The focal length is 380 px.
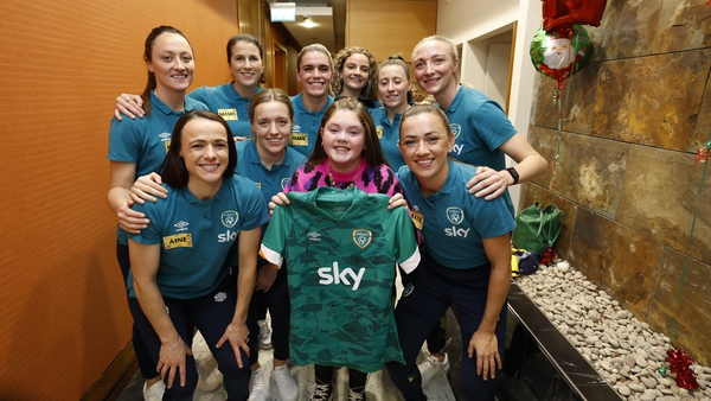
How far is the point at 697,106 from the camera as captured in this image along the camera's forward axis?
1991 millimetres

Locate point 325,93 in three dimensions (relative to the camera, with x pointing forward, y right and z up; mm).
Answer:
(2385, -189, 671)

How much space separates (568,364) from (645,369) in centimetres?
51

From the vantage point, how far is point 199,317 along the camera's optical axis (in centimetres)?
175

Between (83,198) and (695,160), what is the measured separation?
3212 mm

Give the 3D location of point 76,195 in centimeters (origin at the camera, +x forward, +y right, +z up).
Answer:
(194, -142, 3)

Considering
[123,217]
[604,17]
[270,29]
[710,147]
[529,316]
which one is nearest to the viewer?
[123,217]

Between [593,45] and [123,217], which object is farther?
[593,45]

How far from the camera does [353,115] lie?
1651mm

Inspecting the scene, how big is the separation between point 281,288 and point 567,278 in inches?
89.5

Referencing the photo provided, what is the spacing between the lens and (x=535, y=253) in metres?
3.18

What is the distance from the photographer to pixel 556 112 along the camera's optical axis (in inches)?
127

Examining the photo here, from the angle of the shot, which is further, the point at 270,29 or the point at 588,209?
the point at 270,29

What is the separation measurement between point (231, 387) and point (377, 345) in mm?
741

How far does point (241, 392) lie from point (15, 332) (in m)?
0.96

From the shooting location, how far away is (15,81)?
1.56 meters

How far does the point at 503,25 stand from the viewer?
392cm

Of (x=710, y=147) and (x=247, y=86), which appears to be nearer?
(x=710, y=147)

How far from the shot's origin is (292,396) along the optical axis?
6.63 ft

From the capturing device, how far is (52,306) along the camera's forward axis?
1.78m

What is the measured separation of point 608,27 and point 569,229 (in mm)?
1502

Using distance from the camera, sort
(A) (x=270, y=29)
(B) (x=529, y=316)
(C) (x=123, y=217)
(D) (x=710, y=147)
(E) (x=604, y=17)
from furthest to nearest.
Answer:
(A) (x=270, y=29), (E) (x=604, y=17), (B) (x=529, y=316), (D) (x=710, y=147), (C) (x=123, y=217)

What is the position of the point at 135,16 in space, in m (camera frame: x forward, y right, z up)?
(2.44, -1.41, 1.18)
